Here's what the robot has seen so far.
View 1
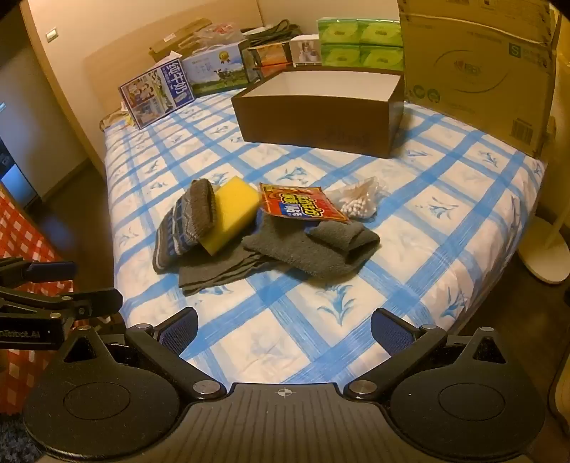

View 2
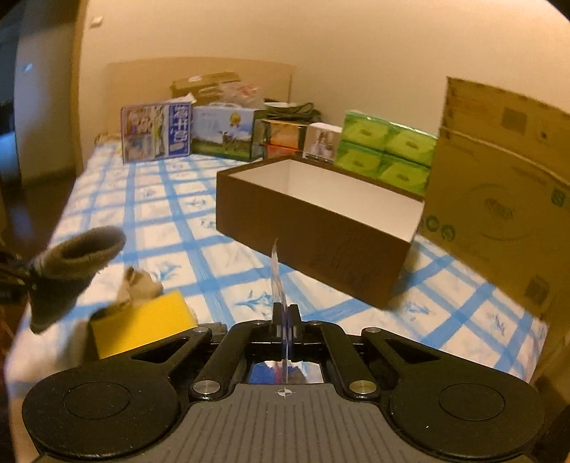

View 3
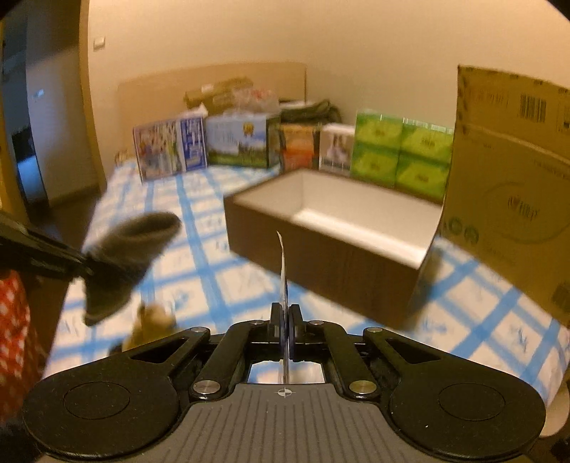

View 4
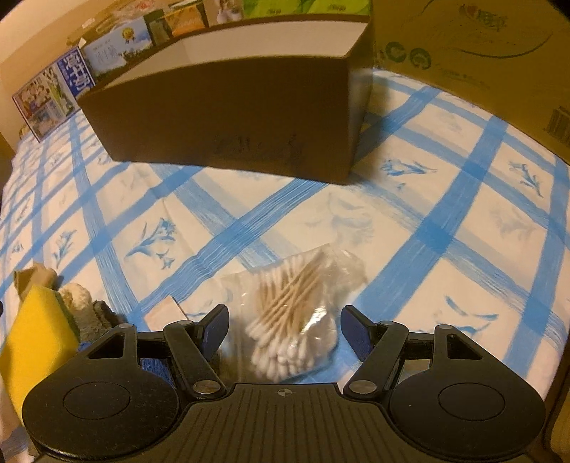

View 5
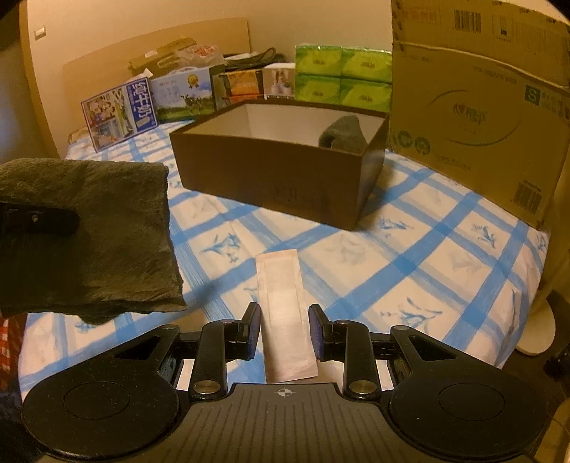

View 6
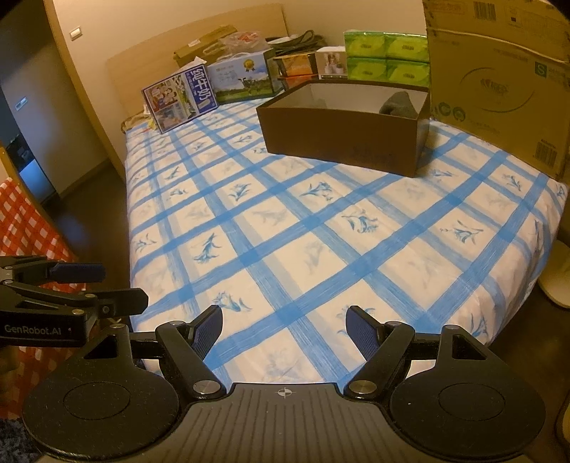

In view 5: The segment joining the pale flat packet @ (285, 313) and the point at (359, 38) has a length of 133 centimeters.
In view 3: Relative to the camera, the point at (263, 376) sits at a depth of 29 centimeters.
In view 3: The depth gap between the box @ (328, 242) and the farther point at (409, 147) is 20 centimeters.
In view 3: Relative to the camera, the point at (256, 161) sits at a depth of 96 centimeters.
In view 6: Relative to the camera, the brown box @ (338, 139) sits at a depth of 48 centimeters.
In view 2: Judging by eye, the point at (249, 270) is 42 centimeters from the camera.
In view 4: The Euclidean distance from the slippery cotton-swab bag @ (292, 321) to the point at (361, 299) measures 5 centimeters.
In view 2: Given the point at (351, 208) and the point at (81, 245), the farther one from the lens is the point at (351, 208).
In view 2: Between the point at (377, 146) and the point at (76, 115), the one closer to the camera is the point at (377, 146).
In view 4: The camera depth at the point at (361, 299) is 17 centimeters.
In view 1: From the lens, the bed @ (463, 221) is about 33 centimeters away.
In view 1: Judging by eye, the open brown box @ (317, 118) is 46 centimeters from the camera.
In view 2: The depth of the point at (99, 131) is 131 centimeters.
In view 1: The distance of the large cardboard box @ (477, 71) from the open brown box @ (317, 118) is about 41 centimeters.
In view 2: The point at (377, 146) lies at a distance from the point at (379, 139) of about 2 centimeters.
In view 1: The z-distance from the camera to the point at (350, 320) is 28 centimeters.
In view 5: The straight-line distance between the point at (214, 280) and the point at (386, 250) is 23 centimeters.
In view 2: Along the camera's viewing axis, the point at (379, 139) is 62 centimeters out.
